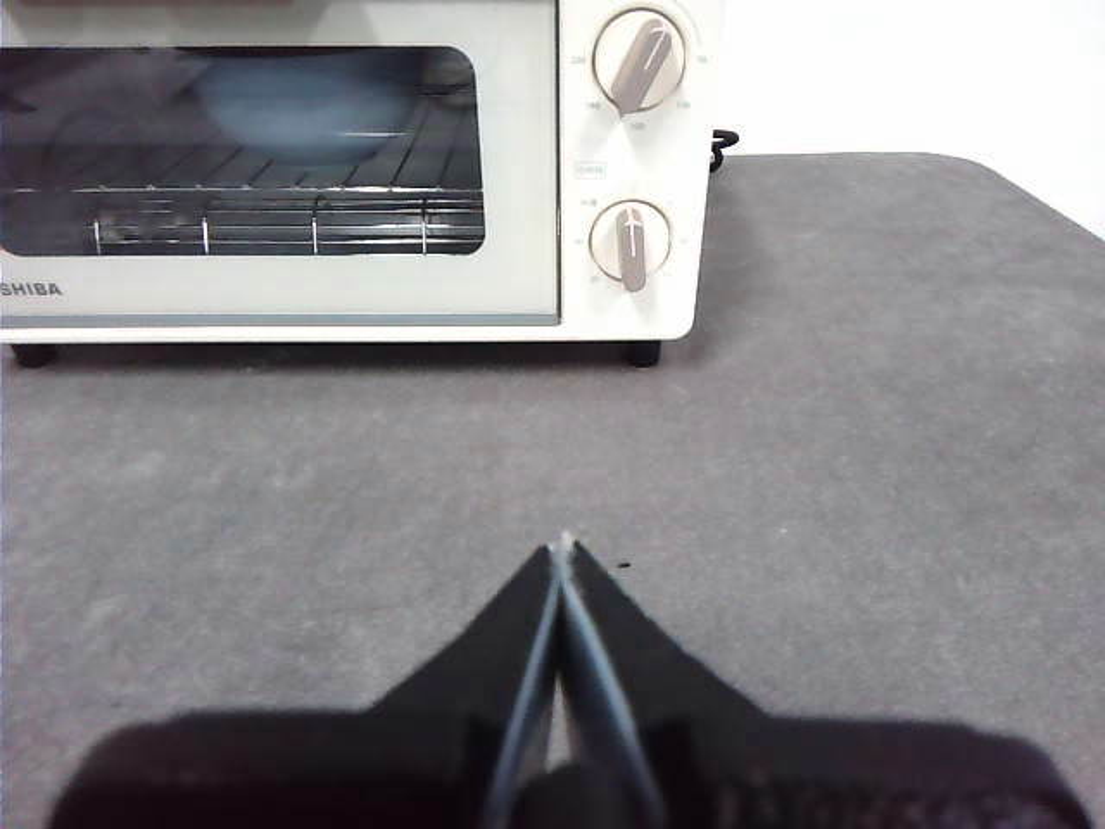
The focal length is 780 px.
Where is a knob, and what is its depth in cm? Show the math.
Position in the image: (639, 50)
Edge pixels: (597, 81), (681, 39)
Span in pixels = √((681 - 597)² + (81 - 39)²) = 94 px
Actual span ≈ 3.5 cm
Depth = focal length · actual span / span in pixels = 780 · 3.5 / 94 = 29.0 cm
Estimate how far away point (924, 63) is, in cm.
70.8
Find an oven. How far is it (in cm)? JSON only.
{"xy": [254, 223], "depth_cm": 34.8}
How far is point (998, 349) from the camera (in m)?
0.431
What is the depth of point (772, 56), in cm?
69.7
